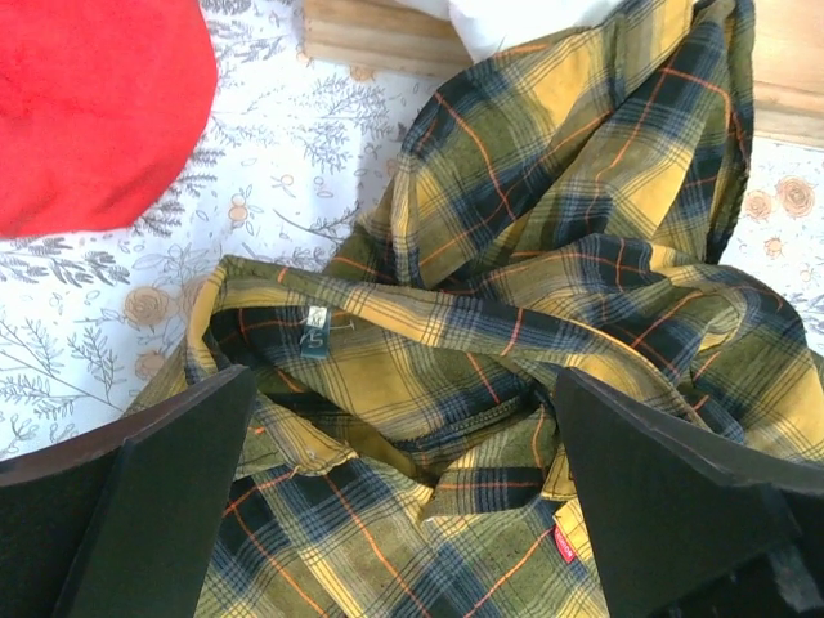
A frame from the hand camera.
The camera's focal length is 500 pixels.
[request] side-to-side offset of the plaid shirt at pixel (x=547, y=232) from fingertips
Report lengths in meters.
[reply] 0.094 m to the right.
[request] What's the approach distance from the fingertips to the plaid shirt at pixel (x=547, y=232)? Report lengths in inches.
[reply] 7.0 in.
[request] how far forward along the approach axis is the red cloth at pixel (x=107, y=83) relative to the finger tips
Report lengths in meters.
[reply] 0.237 m.
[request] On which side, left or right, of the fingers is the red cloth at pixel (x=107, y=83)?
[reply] Left.
